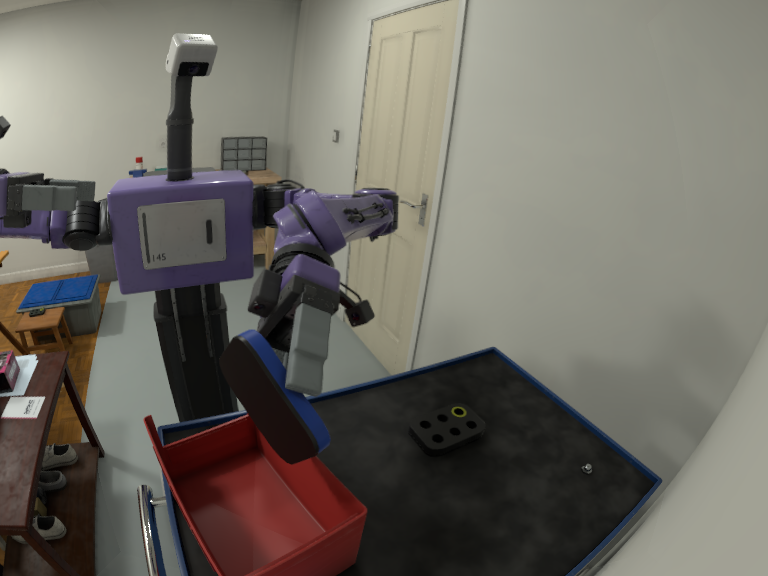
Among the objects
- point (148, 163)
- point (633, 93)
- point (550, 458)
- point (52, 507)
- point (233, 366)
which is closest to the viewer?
point (233, 366)

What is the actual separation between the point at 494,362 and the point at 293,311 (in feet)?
1.81

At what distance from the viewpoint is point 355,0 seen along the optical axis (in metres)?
2.04

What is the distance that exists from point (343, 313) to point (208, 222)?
195.0 cm

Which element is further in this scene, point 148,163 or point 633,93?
point 148,163

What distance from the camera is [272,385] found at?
0.28 m

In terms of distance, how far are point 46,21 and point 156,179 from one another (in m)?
3.19

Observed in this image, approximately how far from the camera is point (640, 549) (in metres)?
0.15

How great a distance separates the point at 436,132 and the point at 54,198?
152.2 cm

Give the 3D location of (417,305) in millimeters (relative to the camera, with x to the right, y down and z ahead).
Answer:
(163, 85, 1887)

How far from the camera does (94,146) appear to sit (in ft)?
8.41

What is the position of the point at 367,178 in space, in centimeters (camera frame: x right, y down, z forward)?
(-9.7, -64.0, 221.9)

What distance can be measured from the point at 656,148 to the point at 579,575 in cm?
145.3

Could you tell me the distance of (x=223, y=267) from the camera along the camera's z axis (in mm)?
862

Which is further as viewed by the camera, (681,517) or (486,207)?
(486,207)

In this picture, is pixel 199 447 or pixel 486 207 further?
pixel 486 207

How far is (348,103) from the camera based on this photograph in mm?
2289

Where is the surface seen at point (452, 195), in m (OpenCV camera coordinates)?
(0.285, -0.385, 1.574)

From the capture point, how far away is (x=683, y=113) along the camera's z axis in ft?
2.34

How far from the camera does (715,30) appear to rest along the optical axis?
558 mm

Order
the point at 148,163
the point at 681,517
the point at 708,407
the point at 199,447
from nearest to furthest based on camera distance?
1. the point at 681,517
2. the point at 199,447
3. the point at 708,407
4. the point at 148,163

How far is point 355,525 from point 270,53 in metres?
3.71

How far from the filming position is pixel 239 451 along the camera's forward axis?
0.49m
